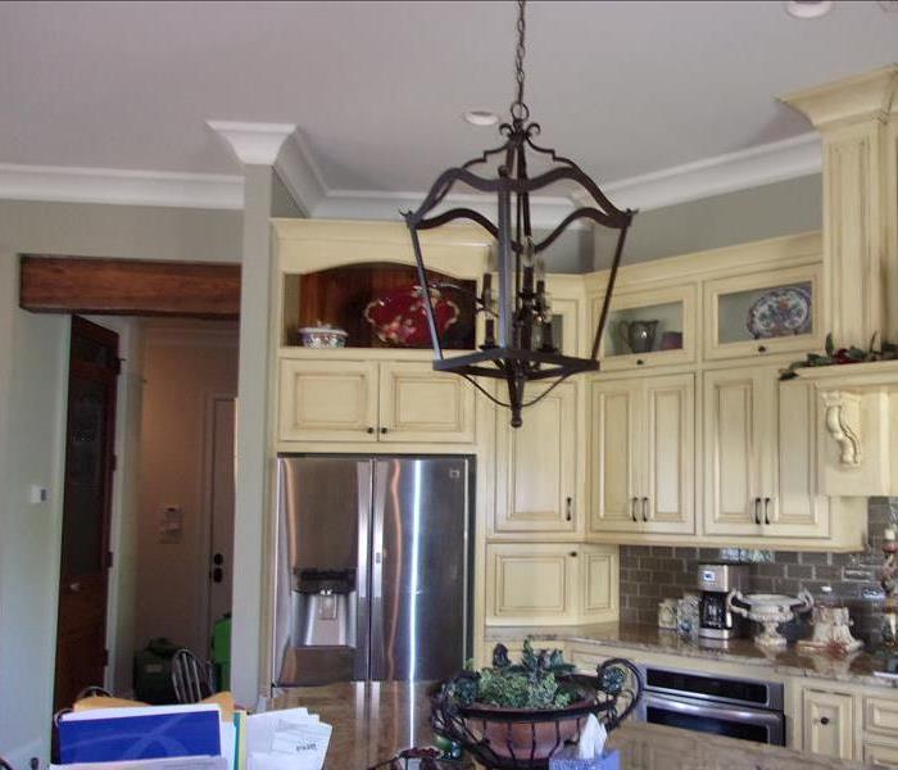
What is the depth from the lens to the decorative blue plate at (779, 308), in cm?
376.2
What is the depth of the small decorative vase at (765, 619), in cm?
377.0
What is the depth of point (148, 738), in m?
1.669
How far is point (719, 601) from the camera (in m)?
3.928
